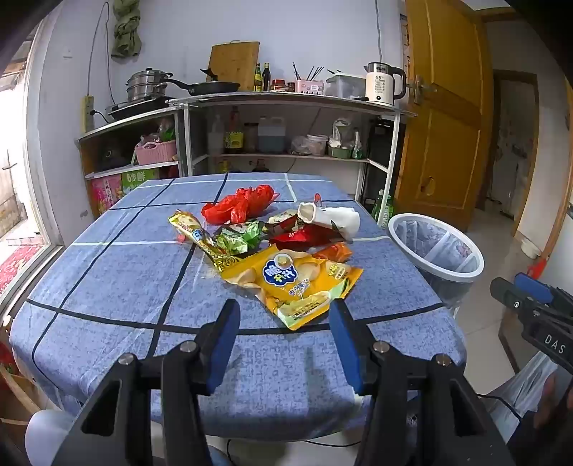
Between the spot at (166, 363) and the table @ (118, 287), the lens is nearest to the spot at (166, 363).
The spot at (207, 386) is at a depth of six centimetres.
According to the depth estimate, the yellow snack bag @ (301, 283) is twenty-three centimetres from the camera.
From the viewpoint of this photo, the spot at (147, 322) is eighteen centimetres away.
